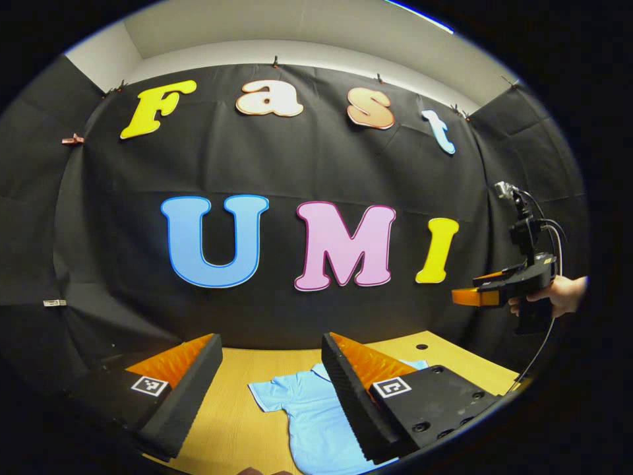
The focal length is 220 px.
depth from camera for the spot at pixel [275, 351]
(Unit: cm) ~73.0 centimeters
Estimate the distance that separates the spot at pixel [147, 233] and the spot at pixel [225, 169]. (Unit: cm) ~35.7 centimeters
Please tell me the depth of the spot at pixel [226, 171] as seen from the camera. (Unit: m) ~0.594 meters
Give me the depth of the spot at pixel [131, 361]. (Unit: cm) ~45.6 centimeters
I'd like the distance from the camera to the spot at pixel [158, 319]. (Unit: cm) ~59.1 centimeters
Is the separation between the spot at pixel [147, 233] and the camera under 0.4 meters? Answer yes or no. no
